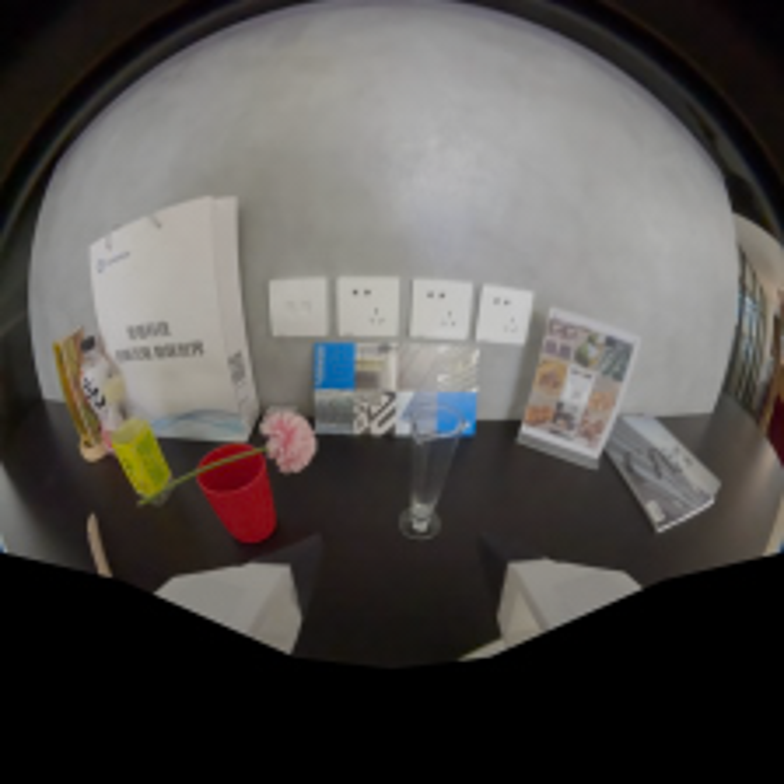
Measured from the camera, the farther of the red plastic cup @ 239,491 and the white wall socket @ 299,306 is the white wall socket.
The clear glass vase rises 14 cm from the work surface.
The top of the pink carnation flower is 11 cm above the work surface.
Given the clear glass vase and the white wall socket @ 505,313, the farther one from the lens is the white wall socket.
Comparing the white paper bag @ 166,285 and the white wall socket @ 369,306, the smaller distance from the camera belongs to the white paper bag.
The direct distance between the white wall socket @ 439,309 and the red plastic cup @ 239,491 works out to 34 cm.
